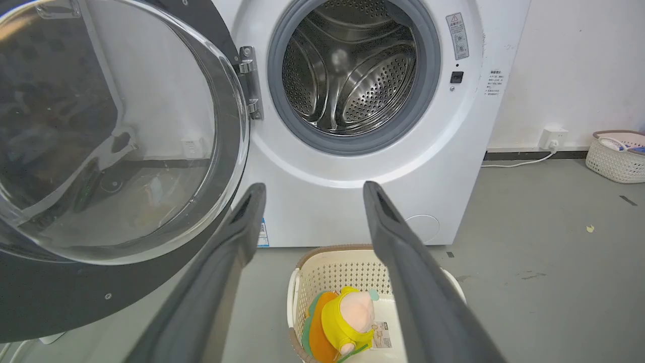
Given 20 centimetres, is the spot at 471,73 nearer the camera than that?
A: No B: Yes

A

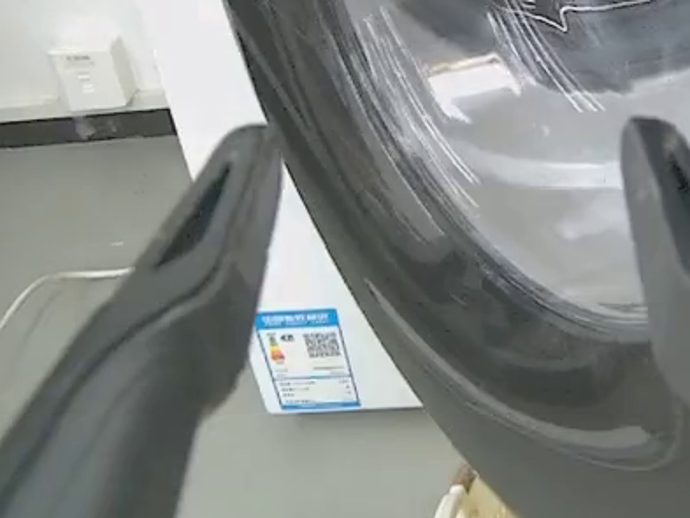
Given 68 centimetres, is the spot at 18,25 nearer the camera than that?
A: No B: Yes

A

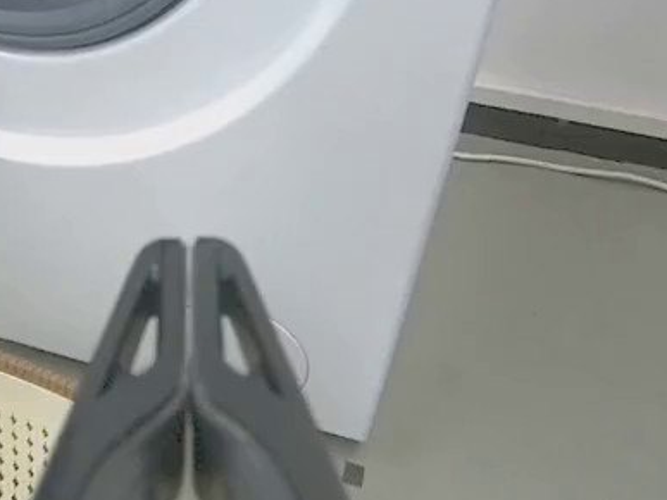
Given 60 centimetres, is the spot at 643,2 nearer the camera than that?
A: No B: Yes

A

